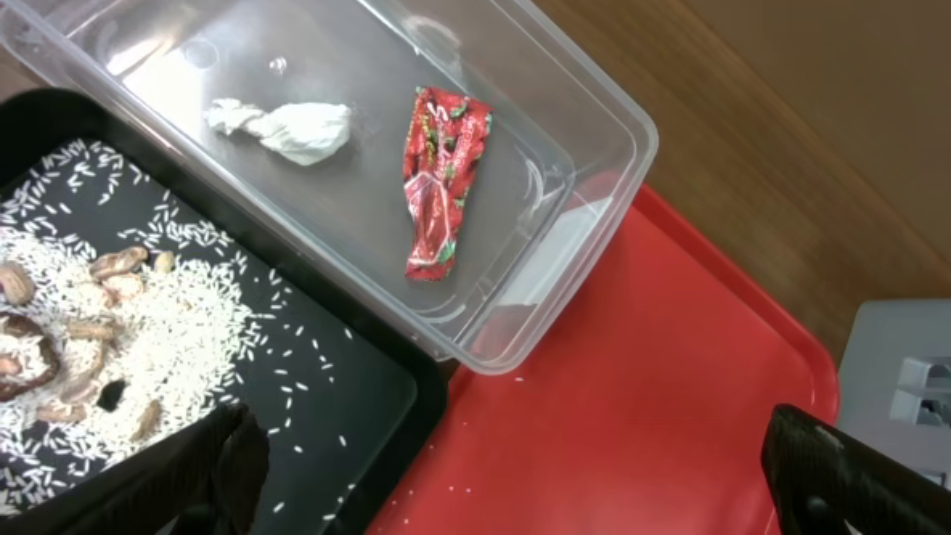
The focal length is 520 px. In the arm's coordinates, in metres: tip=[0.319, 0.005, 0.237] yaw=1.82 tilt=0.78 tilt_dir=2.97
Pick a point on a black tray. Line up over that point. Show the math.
Black tray: pixel (379, 407)
Going straight down, the gripper lands at: (361, 390)
Error right in the image ≈ 0.012 m
Error up in the image ≈ -0.010 m
Image right, in the arm's axes = (cos(yaw), sin(yaw)) = (cos(1.82), sin(1.82)) = (-0.247, 0.969)
Image up, in the arm's axes = (-sin(yaw), cos(yaw)) = (-0.969, -0.247)
Move = error right × image right + error up × image up = 0.012 × (-0.247, 0.969) + (-0.010) × (-0.969, -0.247) = (0.007, 0.014) m
Goal = tip + move = (0.319, 0.005) + (0.007, 0.014) = (0.326, 0.019) m
Distance to move = √(0.007² + 0.014²) = 0.016 m
Lined up before moving (within 0.02 m)? 0.016 < 0.02, so yes
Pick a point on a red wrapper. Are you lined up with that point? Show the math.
Red wrapper: pixel (452, 122)
Going straight down, the gripper lands at: (361, 390)
Error right in the image ≈ 0.045 m
Error up in the image ≈ 0.181 m
Image right, in the arm's axes = (cos(yaw), sin(yaw)) = (cos(1.82), sin(1.82)) = (-0.247, 0.969)
Image up, in the arm's axes = (-sin(yaw), cos(yaw)) = (-0.969, -0.247)
Move = error right × image right + error up × image up = 0.045 × (-0.247, 0.969) + 0.181 × (-0.969, -0.247) = (-0.187, -0.001) m
Goal = tip + move = (0.319, 0.005) + (-0.187, -0.001) = (0.132, 0.004) m
Distance to move = √((-0.187)² + (-0.001)²) = 0.187 m
Lined up (within 0.02 m)? 0.187 ≥ 0.02, so no
